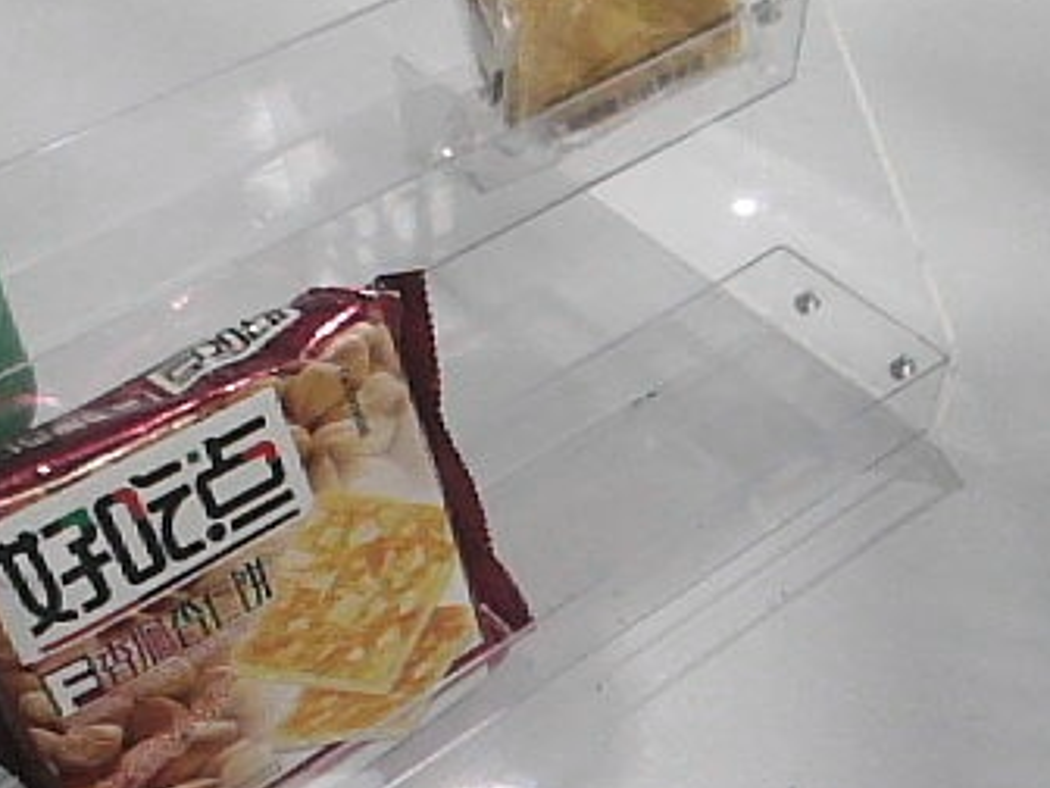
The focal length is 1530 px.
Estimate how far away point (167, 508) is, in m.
0.35
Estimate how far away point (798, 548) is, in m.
0.49
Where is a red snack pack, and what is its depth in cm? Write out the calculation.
Location: (220, 576)
Edge pixels: (125, 384), (315, 758)
Size in pixels = √((315 − 125)² + (758 − 384)²) = 419 px
True size ≈ 11.0 cm
Depth = focal length × true size ÷ size in pixels = 1530 × 11.0 ÷ 419 = 40.2 cm
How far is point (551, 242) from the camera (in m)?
0.59
